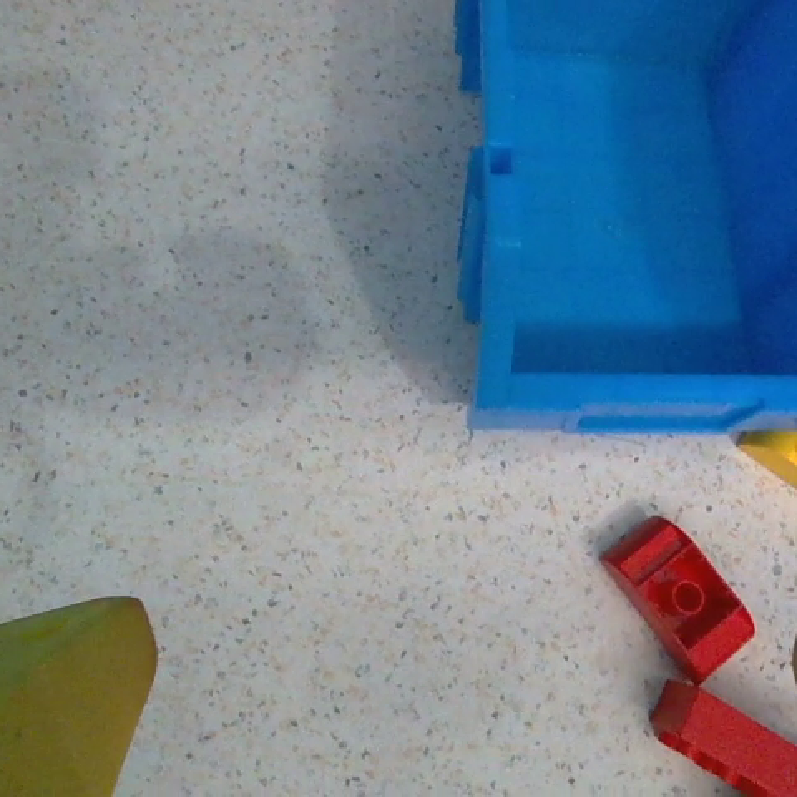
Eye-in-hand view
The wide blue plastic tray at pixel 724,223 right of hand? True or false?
true
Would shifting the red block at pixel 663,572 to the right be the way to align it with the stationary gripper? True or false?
false
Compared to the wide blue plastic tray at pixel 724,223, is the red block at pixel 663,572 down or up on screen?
down
